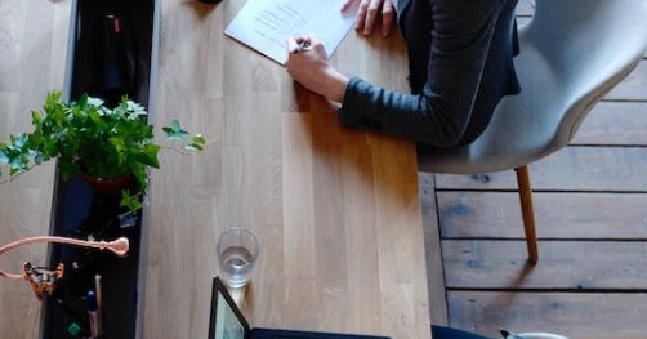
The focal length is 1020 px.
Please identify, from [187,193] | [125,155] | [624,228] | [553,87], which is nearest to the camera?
[125,155]

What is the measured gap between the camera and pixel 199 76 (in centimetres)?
207

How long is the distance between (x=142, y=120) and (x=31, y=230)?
0.35 m

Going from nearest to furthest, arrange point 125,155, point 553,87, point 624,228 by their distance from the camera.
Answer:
point 125,155
point 553,87
point 624,228

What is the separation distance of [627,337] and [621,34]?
0.99 m

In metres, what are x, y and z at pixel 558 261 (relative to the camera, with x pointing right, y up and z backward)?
(0.65, -0.26, -2.95)

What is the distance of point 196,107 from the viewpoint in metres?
2.04

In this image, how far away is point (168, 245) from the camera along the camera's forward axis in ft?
6.12

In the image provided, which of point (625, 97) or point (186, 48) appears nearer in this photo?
point (186, 48)

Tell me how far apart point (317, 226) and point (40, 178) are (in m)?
0.53

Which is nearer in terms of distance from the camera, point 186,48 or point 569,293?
point 186,48

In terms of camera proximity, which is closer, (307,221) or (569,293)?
(307,221)

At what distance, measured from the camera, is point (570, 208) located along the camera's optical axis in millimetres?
3032

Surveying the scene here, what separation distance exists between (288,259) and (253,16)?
1.88 ft

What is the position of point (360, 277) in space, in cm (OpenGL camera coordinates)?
(6, -20, -188)

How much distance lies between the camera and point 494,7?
6.67ft

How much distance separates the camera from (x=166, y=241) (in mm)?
1870

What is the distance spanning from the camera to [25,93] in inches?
78.6

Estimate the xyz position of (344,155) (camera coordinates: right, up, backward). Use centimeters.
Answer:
(4, 3, -203)

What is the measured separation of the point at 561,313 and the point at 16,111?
63.8 inches

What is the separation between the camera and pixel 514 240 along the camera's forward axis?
2.96m

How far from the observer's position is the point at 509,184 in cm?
304

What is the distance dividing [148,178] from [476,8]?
0.71 meters
